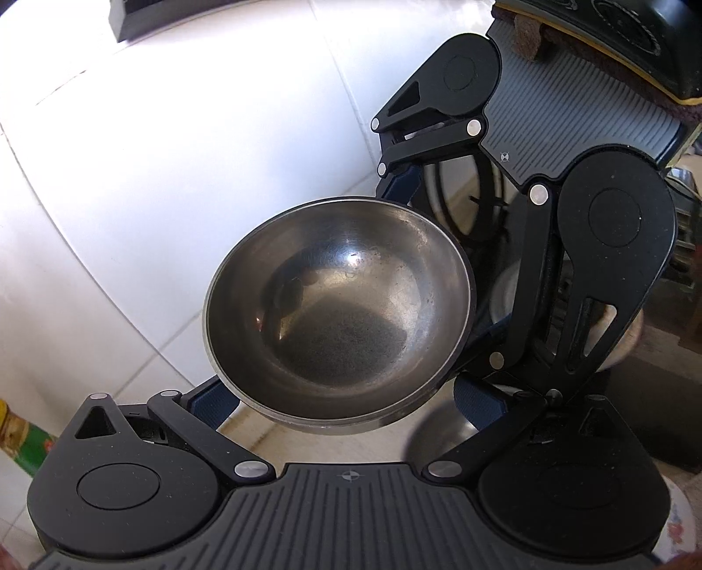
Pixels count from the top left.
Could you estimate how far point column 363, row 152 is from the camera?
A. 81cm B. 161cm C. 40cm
C

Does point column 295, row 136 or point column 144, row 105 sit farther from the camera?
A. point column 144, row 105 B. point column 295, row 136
B

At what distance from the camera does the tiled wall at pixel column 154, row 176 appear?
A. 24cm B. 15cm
A

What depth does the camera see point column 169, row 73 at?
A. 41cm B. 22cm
B

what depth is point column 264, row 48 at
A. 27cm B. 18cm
A

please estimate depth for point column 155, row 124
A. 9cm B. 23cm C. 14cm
B

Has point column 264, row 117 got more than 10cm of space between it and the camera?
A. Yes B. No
A

